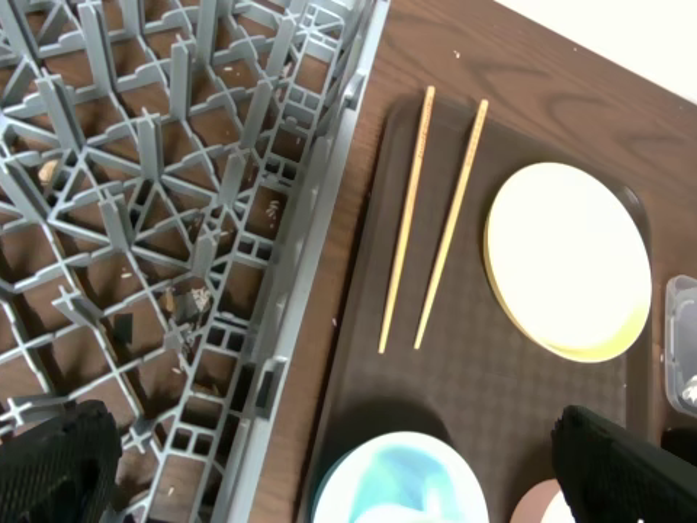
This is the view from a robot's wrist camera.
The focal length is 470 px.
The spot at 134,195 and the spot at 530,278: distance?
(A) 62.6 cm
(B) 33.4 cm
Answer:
(B)
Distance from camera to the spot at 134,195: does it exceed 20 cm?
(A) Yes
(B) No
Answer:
(A)
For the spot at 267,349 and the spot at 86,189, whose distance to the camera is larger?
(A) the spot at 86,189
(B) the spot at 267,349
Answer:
(A)
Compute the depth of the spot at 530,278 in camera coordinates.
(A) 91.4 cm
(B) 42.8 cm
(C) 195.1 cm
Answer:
(B)
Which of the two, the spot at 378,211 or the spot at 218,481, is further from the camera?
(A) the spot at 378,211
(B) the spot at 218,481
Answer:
(A)
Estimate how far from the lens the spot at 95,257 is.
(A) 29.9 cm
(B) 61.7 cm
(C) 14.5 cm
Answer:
(A)
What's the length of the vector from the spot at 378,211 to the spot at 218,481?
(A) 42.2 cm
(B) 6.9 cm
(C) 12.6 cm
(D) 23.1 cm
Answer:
(D)
